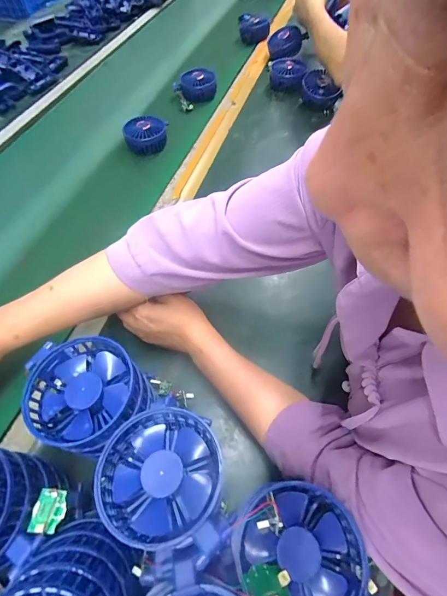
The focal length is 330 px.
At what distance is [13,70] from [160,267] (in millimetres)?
852

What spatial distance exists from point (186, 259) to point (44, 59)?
92.9cm

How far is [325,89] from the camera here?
2.391 feet

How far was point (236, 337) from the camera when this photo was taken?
1.524 feet

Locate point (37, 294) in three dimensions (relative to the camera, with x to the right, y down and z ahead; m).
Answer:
(-0.209, -0.003, 0.371)

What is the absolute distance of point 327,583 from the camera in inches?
9.14

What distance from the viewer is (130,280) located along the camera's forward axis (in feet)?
1.20

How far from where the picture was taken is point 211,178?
63.2cm

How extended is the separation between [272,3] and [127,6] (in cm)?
51.2

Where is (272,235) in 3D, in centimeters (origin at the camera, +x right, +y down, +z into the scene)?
(4.8, -6.1, 32.2)

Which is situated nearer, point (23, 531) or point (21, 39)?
point (23, 531)

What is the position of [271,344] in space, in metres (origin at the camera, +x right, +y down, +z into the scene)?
(0.068, 0.066, 0.466)

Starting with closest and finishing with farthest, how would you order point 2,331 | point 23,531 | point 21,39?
point 23,531, point 2,331, point 21,39

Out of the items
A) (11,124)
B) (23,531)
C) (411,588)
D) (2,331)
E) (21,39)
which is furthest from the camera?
(21,39)

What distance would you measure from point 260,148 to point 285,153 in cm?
5.5

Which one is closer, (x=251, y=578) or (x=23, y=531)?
(x=251, y=578)

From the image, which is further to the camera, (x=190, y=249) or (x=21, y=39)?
(x=21, y=39)

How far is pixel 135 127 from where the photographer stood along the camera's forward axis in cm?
66.3

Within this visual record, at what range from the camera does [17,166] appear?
69.0cm

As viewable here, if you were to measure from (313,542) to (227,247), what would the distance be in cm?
25.5

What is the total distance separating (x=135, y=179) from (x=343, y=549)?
2.423 feet

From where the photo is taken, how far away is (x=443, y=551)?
0.578ft

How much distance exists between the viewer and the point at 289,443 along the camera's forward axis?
321 mm
